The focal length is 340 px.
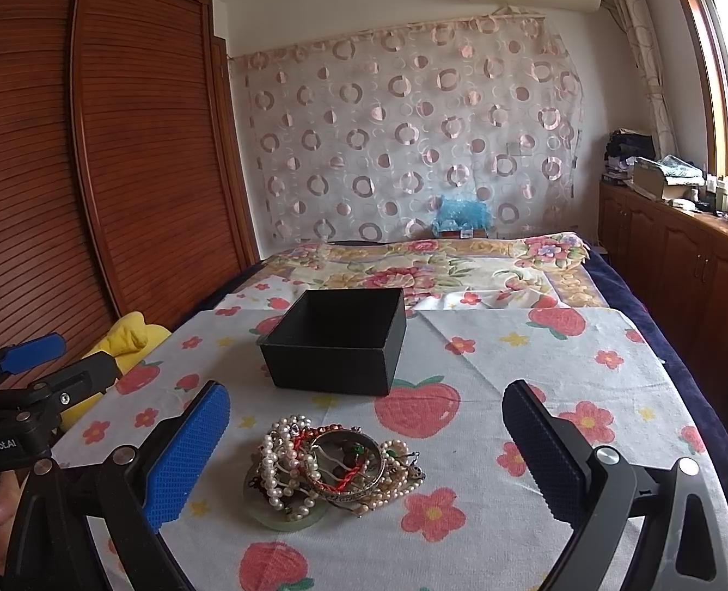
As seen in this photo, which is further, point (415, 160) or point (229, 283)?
point (415, 160)

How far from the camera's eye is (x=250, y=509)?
0.21 metres

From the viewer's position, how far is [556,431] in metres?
0.07

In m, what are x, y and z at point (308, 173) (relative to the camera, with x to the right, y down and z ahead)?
(-0.386, -0.842, 2.200)

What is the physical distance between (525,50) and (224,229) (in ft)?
6.70

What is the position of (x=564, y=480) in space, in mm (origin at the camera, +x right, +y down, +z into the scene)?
(48, 44, 61)

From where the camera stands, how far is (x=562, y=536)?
0.491 ft

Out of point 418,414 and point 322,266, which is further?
point 322,266

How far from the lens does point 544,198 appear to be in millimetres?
1882

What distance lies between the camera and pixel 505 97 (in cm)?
168.4

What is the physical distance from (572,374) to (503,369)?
0.248 feet

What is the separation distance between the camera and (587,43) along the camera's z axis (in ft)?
4.39

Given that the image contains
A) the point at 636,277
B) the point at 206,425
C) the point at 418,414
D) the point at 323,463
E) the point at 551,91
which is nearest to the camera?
the point at 206,425

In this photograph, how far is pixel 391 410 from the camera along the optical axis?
298 mm

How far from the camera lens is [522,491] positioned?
0.19 meters

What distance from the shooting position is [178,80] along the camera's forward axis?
0.96m

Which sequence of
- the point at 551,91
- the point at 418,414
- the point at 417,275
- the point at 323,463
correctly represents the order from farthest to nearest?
the point at 551,91, the point at 417,275, the point at 418,414, the point at 323,463

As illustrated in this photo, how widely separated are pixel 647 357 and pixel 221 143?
156.3 centimetres

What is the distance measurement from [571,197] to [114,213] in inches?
94.13

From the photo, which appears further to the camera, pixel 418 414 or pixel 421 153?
pixel 421 153

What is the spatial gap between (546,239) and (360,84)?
1.49m

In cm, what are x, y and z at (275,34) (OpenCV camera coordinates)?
(-64.1, -186.2, 180.0)

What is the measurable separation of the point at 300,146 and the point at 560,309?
2131 millimetres
